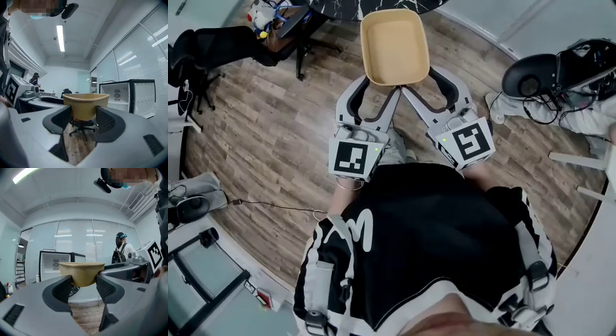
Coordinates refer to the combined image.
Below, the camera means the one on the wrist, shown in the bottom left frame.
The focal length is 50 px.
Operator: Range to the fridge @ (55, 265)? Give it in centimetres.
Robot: Close to 71.7 cm.
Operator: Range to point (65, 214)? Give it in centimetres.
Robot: Close to 143.1 cm.
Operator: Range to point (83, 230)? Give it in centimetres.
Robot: Close to 135.8 cm.
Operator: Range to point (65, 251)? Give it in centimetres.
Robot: Close to 118.8 cm.
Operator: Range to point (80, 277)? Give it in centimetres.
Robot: Close to 8.5 cm.
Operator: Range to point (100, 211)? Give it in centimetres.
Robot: Close to 158.3 cm.
